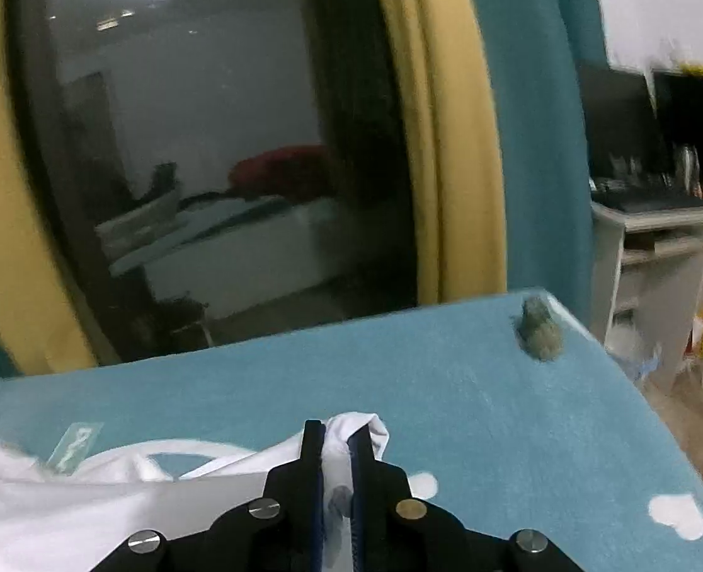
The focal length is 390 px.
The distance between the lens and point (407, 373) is 315 millimetres.
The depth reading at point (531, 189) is 720 millimetres.
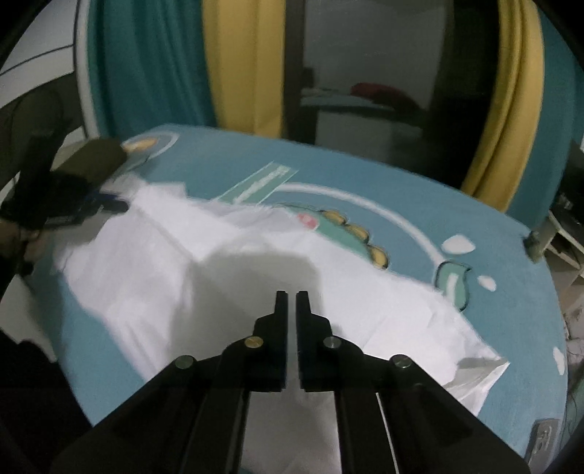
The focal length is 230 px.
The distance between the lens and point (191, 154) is 393 millimetres.
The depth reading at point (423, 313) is 156 millimetres.
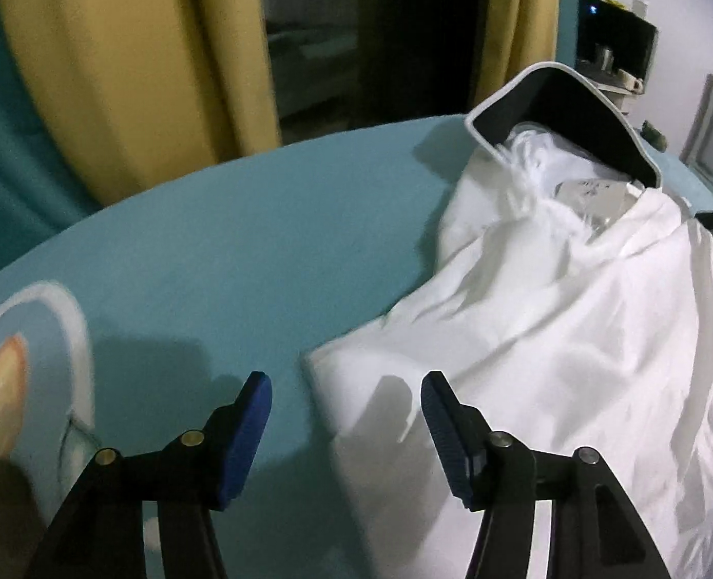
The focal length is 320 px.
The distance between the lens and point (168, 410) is 127 millimetres.
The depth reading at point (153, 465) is 59 millimetres.
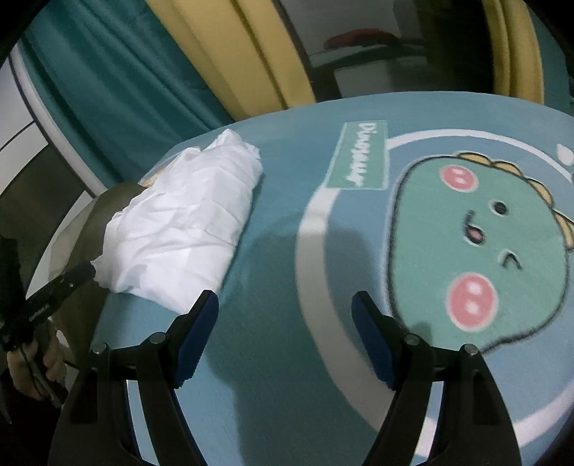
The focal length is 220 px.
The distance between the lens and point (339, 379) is 92 millimetres.
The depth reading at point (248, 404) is 98 millimetres.
